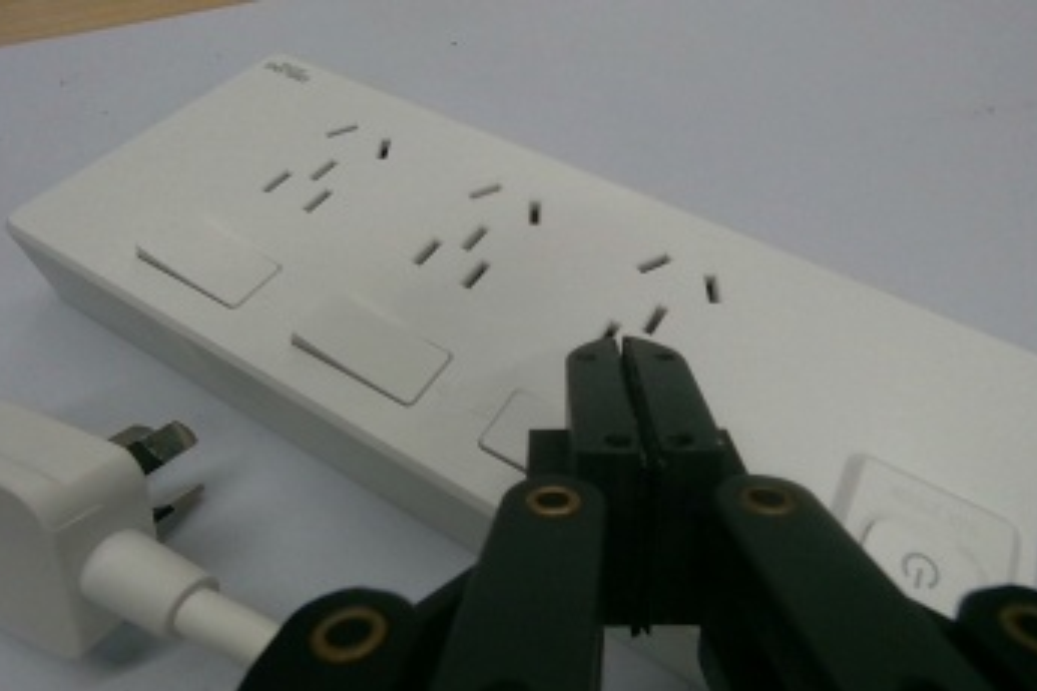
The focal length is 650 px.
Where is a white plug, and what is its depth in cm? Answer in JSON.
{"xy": [40, 551], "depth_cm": 9.5}
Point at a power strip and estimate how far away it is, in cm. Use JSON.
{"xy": [365, 262], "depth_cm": 14.0}
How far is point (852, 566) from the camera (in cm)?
6.2
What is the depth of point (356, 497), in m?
0.14
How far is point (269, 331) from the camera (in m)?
0.13
